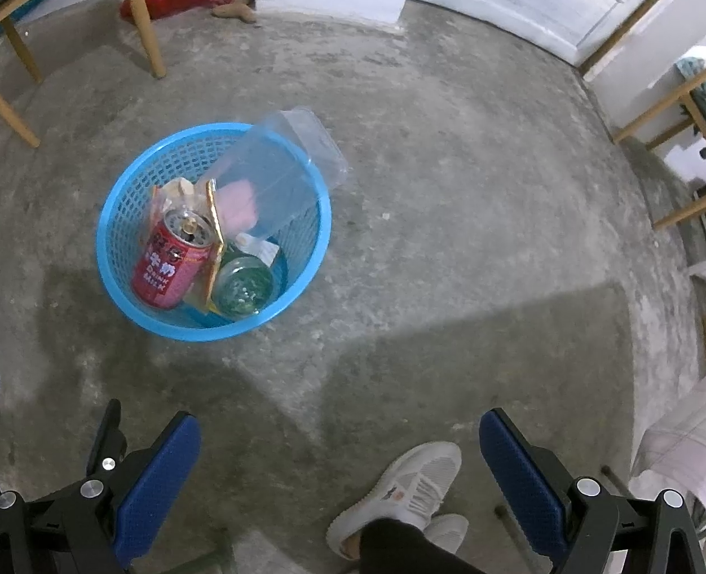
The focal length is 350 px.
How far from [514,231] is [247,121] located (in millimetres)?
559

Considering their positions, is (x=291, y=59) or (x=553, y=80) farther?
(x=553, y=80)

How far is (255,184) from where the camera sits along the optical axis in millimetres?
331

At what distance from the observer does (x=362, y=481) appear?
461mm

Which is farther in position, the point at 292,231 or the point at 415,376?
the point at 415,376

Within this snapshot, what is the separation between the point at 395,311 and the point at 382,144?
0.324 m

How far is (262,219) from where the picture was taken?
349mm

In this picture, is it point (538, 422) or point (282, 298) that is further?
point (538, 422)

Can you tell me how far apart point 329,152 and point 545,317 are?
0.521 m

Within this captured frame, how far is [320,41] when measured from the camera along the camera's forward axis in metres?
0.689

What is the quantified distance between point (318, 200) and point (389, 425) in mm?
344

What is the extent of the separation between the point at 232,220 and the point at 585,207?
817 millimetres

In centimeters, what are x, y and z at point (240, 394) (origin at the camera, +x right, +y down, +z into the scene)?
(-16.1, 15.1, 46.2)

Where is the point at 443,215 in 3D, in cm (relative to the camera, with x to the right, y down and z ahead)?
(16.4, -13.1, 60.8)

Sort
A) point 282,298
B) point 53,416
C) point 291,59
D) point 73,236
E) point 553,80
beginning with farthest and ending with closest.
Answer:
point 553,80 > point 291,59 > point 73,236 > point 53,416 > point 282,298

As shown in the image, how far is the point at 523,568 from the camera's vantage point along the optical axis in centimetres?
46.2

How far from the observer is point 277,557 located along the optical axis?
1.313 ft

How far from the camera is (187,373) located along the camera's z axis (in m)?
0.454

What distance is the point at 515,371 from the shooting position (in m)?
0.559

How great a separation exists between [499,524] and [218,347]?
578mm

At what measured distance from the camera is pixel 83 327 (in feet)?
1.425

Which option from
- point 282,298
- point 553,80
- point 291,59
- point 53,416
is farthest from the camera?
point 553,80

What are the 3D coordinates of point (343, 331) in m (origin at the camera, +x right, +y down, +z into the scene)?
(-0.014, 0.066, 0.517)
